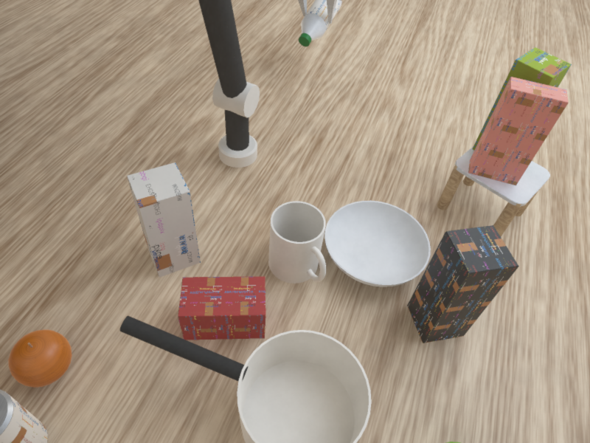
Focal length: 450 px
Operator: Which is closer: the point at (237,190), the box at (223,308)?
(a) the point at (237,190)
(b) the box at (223,308)
Robot: b
Operator: Which of the two, the point at (367,238) or the pot at (285,385), is further from the camera?
(a) the pot at (285,385)
(b) the point at (367,238)
Robot: b
Operator: how far away is the pot at (285,385) from the mug at (293,254)
(a) 137.0 cm
(b) 37.6 cm
(c) 71.8 cm
(d) 19.7 cm
Robot: d
Operator: Which is further into the scene, the point at (68,37) or the mug at (293,254)?
(a) the mug at (293,254)
(b) the point at (68,37)
Robot: b
Operator: Depth-wise, which is further back, the point at (523,216) or the point at (316,409)?
(a) the point at (523,216)
(b) the point at (316,409)
Robot: a
